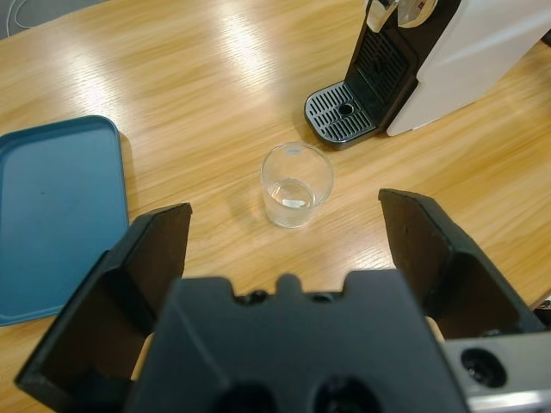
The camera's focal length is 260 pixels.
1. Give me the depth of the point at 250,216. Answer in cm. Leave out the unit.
31.3
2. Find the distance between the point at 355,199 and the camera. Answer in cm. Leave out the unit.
32.7
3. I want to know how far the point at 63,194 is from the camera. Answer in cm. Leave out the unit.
30.5
